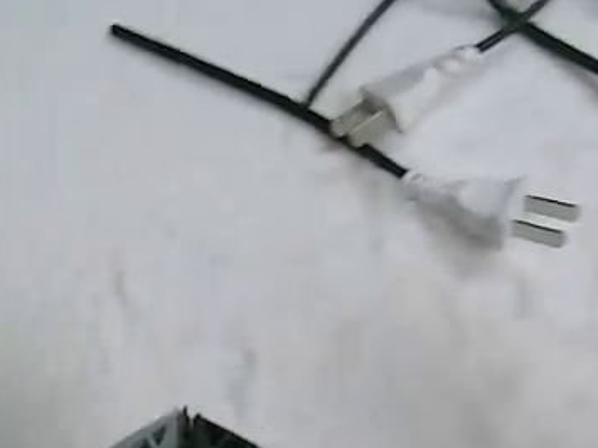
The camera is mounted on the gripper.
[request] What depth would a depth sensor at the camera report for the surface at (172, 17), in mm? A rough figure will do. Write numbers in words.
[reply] Two hundred sixty millimetres
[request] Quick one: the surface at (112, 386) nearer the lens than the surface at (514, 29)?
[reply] Yep
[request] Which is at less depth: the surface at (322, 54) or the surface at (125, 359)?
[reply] The surface at (125, 359)
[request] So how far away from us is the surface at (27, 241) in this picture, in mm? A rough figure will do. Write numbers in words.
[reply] Two hundred thirty-three millimetres
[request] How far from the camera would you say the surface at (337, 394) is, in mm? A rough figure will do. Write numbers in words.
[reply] Two hundred twelve millimetres
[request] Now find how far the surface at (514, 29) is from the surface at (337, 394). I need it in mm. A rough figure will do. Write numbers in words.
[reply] One hundred twenty-four millimetres
